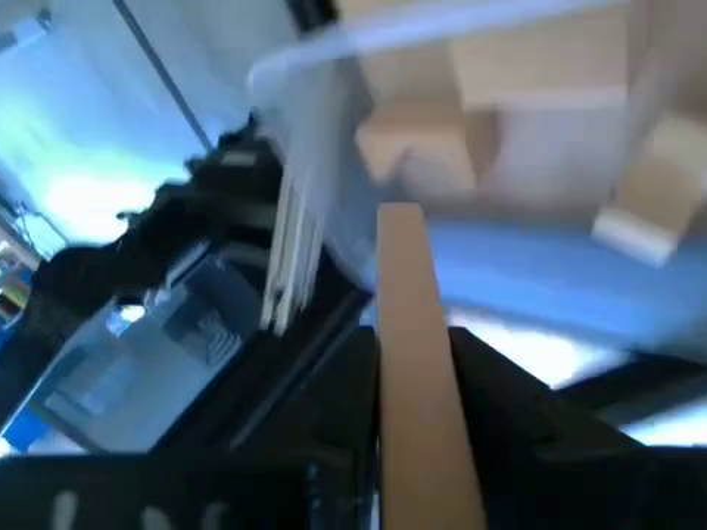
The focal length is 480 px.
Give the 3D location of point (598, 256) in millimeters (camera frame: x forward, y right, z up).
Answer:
(219, 116, 4)

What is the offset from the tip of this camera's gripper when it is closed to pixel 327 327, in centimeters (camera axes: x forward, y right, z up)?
(15.4, -2.9, -1.6)

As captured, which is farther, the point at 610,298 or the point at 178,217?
the point at 178,217

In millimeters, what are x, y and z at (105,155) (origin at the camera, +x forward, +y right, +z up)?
(2555, -1318, 584)

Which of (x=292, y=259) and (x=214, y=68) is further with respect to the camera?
(x=214, y=68)

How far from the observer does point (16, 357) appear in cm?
39.0

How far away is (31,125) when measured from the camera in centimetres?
277.7

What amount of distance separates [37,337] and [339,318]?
0.281 metres

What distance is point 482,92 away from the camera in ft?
0.592

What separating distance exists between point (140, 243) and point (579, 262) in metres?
0.351

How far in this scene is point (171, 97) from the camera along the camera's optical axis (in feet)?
6.145

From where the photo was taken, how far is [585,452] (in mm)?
53

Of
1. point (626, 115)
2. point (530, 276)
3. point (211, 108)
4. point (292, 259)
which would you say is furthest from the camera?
point (211, 108)

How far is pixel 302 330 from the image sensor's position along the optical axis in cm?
26.3

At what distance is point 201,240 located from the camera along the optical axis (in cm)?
44.3

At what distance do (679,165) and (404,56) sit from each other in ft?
0.415

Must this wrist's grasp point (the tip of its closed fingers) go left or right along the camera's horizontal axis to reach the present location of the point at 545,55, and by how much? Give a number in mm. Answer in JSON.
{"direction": "right", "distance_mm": 52}

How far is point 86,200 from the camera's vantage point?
318.0 centimetres

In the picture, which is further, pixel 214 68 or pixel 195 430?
pixel 214 68

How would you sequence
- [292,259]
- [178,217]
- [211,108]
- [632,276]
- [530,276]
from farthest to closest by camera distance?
[211,108] → [178,217] → [292,259] → [530,276] → [632,276]

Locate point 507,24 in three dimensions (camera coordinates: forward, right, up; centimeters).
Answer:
(16.0, 5.3, 8.3)

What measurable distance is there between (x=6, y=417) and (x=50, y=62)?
2.351 m

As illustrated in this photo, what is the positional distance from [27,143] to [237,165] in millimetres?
3310

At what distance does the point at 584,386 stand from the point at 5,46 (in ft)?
8.932

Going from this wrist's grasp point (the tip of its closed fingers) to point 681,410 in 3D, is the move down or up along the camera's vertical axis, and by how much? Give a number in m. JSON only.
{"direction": "down", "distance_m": 0.044}

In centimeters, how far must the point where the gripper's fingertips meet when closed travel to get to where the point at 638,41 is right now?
13.1

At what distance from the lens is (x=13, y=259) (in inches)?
84.03
